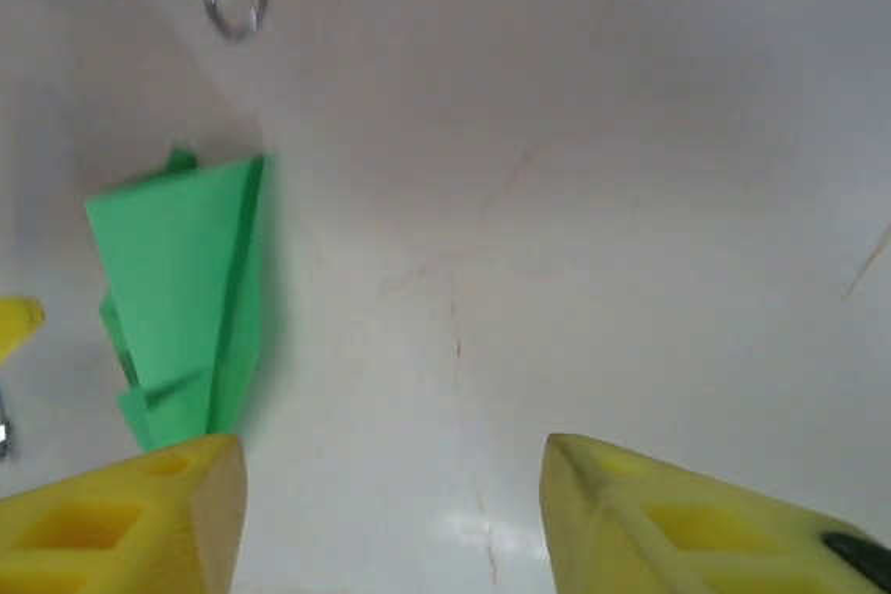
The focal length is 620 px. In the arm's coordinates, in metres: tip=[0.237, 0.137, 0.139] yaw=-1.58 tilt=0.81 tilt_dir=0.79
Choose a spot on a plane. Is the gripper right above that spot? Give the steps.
Plane: pixel (186, 294)
Spot straight below the gripper: (634, 370)
Offset right in the image ≈ -0.199 m
Offset up in the image ≈ 0.022 m
Image right, in the arm's axes = (cos(yaw), sin(yaw)) = (cos(-1.58), sin(-1.58)) = (-0.009, -1.000)
Image up, in the arm's axes = (-sin(yaw), cos(yaw)) = (1.000, -0.009)
Move = offset right * image right + offset up * image up = -0.199 * (-0.009, -1.000) + 0.022 * (1.000, -0.009) = (0.024, 0.199) m
Goal = tip + move = (0.237, 0.137) + (0.024, 0.199) = (0.261, 0.336) m
Length of the move = sqrt(0.024^2 + 0.199^2) = 0.200 m
Lined up (within 0.02 m)? 0.200 >= 0.02, so no
